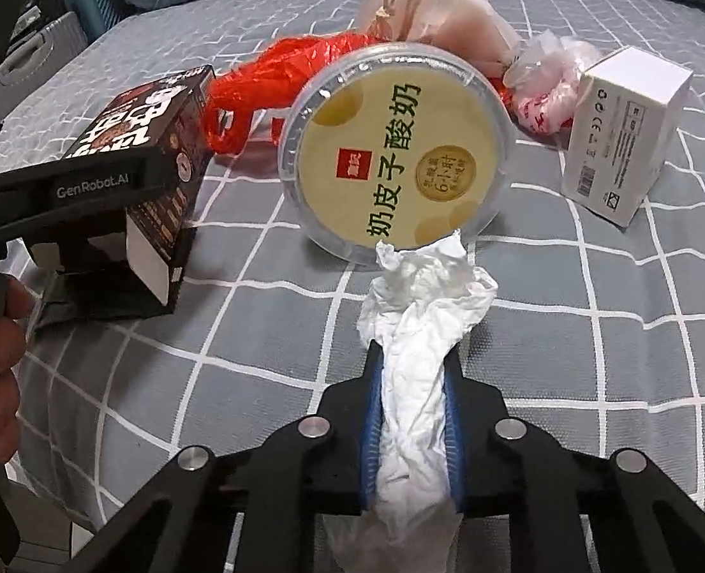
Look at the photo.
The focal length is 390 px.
- Locate a crumpled white tissue with one point.
- (419,352)
- Range to the white carton? Report lengths in cm. No need to be exact. Say it as you would aloud.
- twelve centimetres
- How much distance separates the camera from point (643,272)? Report lengths in cm. No need to be exact. Say it as you would aloud.
- fourteen centimetres
